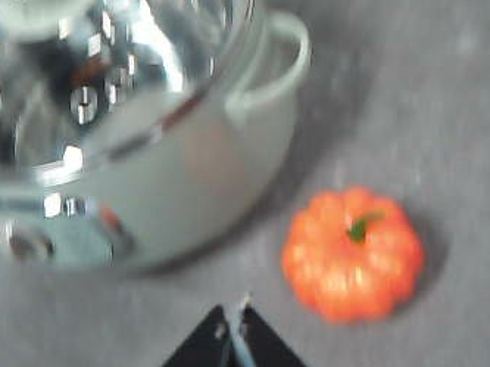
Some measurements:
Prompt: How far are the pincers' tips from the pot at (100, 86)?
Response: 438 mm.

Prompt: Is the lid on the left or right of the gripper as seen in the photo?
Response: Left.

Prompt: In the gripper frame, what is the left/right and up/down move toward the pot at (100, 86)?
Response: Left by 107 mm, down by 42 mm.

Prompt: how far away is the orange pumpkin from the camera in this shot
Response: 381 mm.

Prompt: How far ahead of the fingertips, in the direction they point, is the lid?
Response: 418 mm.

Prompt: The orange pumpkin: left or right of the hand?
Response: Right.

